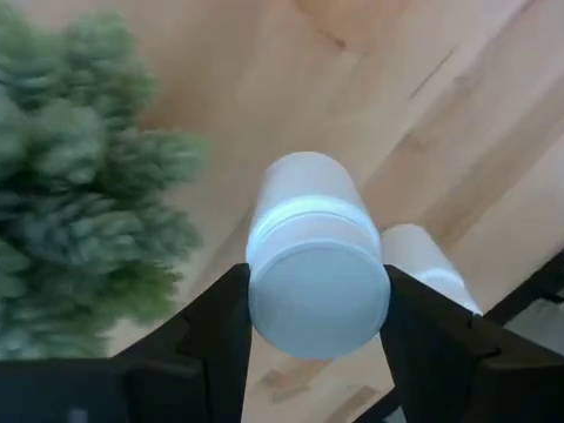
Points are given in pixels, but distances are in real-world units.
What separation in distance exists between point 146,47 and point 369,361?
266 millimetres

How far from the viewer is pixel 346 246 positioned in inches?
3.47

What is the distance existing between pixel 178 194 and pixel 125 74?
0.354 feet

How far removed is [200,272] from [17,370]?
220mm

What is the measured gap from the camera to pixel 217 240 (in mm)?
240

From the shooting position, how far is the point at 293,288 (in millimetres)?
92

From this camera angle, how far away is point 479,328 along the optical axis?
0.222ft

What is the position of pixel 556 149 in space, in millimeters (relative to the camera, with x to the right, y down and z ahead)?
(159, -36, 219)

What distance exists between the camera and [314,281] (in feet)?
0.299

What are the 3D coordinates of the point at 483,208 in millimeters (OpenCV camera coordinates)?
(125, -2, 237)

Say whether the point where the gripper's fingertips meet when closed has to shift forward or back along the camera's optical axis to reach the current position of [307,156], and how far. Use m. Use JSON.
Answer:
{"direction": "forward", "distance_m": 0.043}

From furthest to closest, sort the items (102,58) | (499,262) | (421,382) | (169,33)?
(499,262)
(169,33)
(102,58)
(421,382)

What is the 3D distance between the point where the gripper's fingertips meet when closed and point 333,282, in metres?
0.019

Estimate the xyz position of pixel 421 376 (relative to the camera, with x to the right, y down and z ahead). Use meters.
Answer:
(0.028, 0.034, 0.077)

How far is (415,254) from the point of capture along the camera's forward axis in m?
0.207

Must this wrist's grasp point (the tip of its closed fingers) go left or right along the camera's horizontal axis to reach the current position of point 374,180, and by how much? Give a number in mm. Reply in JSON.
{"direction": "right", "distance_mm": 45}

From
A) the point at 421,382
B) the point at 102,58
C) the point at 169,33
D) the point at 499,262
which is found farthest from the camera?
the point at 499,262

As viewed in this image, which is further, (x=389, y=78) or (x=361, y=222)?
(x=389, y=78)

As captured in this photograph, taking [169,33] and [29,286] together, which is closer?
[29,286]

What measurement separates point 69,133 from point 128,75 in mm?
39

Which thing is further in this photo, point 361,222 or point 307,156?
point 307,156

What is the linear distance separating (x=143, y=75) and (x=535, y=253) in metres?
0.261

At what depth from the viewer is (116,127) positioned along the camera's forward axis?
0.115 meters

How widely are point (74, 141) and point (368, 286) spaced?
80mm

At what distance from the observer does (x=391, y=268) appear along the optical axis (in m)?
0.101

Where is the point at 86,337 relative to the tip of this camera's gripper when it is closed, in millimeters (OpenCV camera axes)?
(-68, 18, 3)

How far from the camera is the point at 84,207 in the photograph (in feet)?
0.326
